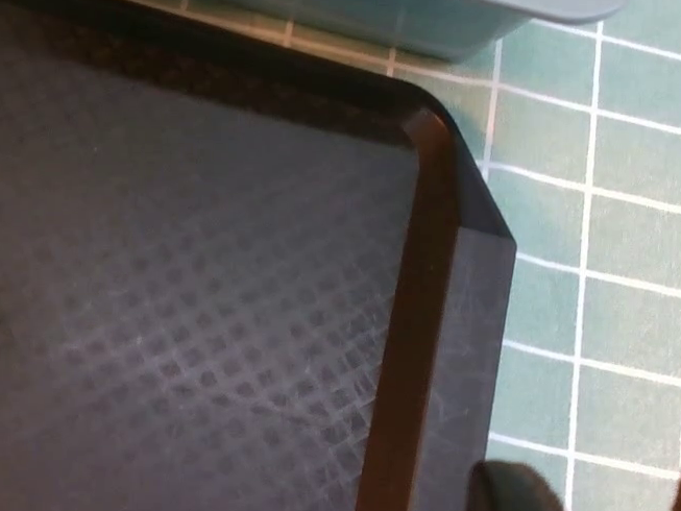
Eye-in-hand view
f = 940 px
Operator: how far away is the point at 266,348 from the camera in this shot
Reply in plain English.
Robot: The distance between the lens and the point at 266,348 is 368mm.
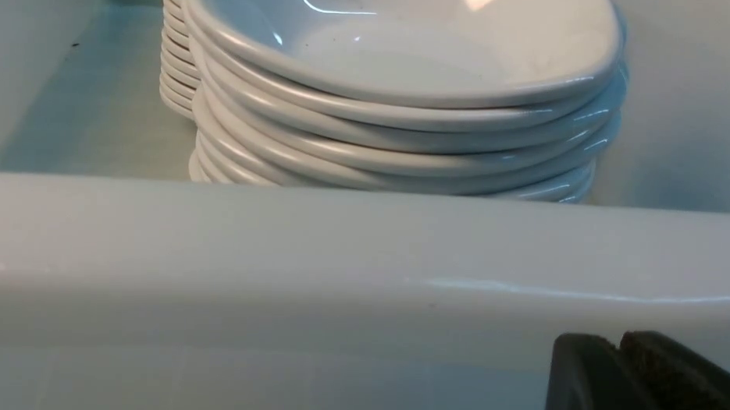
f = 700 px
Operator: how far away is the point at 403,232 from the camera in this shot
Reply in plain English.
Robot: The distance between the lens and the point at 403,232 is 138mm.
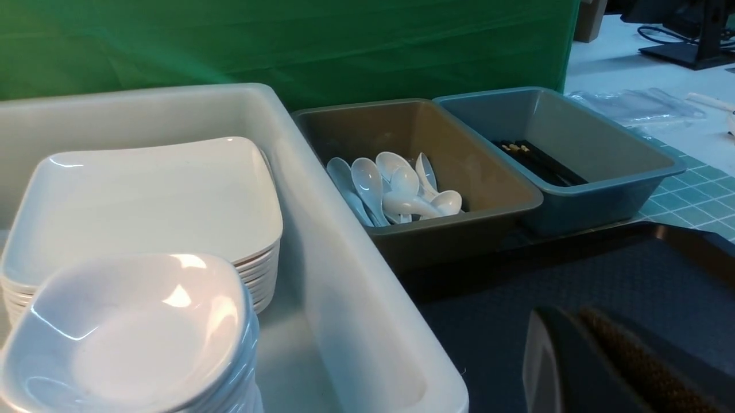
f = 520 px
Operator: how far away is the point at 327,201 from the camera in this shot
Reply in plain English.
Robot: The distance between the lens and the point at 327,201 is 439mm.
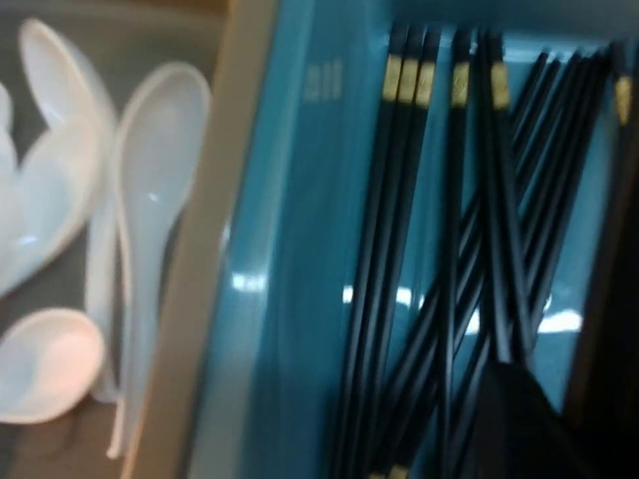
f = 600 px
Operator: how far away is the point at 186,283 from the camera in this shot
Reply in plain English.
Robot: The distance between the lens and the point at 186,283 is 148mm.
